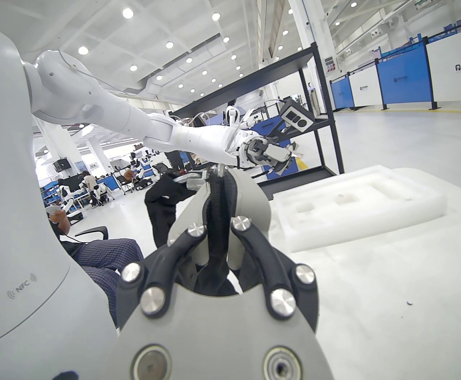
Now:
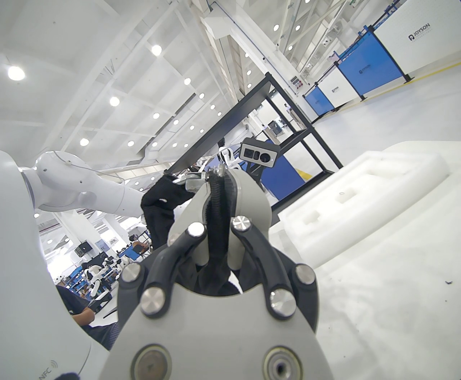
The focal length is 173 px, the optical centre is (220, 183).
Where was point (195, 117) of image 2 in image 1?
[211, 62]
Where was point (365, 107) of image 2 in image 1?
[383, 117]
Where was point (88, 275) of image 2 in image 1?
[63, 191]
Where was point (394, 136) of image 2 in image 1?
[397, 157]
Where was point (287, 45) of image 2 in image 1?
[336, 19]
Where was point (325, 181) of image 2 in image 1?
[328, 179]
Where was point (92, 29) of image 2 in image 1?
out of view
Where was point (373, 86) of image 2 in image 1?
[400, 100]
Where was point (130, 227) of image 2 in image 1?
[113, 157]
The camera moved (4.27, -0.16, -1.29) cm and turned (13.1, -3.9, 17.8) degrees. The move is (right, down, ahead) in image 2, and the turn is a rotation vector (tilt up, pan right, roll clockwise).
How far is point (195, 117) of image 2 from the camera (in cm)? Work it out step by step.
Match in image 1: (211, 62)
Lens distortion: small
With the camera's turn undone = (211, 62) rotated by (-13.1, 3.9, -17.8) degrees = (196, 119)
Parallax in y = 119 - 117 = 2 px, too small to triangulate
Depth ~ 652.9 cm
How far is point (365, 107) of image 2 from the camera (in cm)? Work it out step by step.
Match in image 1: (383, 117)
Lens distortion: too large to triangulate
Depth ~ 306.9 cm
